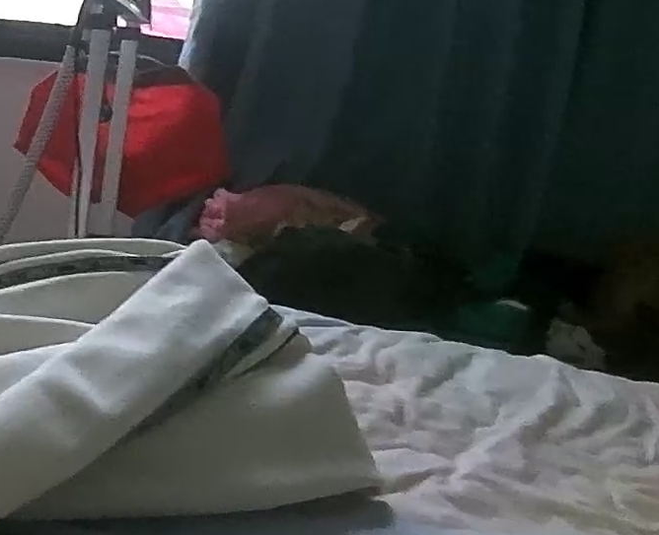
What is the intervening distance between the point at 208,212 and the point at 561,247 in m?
0.891

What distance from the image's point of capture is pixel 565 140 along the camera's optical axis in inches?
68.94

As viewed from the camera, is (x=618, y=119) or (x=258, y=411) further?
(x=618, y=119)

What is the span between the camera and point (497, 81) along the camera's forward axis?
1.678 metres

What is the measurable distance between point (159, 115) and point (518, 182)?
873mm

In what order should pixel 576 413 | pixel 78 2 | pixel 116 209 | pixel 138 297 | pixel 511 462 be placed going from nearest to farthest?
1. pixel 138 297
2. pixel 511 462
3. pixel 576 413
4. pixel 116 209
5. pixel 78 2

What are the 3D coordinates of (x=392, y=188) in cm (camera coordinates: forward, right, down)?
(170.4, 14.9, -18.5)

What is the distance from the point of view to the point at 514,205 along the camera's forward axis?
1.754m

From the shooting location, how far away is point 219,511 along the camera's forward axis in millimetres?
429

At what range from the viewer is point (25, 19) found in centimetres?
159.6

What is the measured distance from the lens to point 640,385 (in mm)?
862

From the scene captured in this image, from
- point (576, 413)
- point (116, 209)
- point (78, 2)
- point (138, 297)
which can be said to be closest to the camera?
point (138, 297)

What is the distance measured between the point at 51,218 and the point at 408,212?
2.722ft

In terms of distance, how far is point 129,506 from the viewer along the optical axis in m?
0.396

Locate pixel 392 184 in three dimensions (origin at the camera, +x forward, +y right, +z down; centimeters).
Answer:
(170.4, 15.0, -19.4)

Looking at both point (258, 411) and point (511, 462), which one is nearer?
point (258, 411)

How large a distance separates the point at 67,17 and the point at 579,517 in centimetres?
161.1

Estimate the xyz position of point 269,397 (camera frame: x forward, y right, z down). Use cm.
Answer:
(49.6, -4.0, 8.9)

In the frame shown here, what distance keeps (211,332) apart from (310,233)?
2.865ft

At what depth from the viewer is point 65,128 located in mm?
1277

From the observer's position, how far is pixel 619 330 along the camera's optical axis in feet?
4.912

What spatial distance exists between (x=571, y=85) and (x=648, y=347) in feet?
2.199

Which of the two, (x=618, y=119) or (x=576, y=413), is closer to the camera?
(x=576, y=413)
